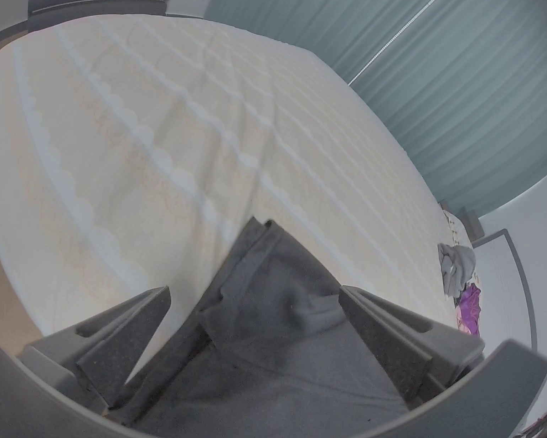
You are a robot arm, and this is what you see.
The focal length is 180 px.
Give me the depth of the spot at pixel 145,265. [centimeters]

11 centimeters from the camera.

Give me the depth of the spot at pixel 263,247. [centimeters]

16 centimeters from the camera.

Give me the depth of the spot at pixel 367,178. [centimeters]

38 centimeters from the camera.

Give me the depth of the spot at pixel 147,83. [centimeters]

15 centimeters from the camera.

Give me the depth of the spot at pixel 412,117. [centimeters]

108 centimeters from the camera.

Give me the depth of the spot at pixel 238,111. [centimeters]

22 centimeters from the camera.

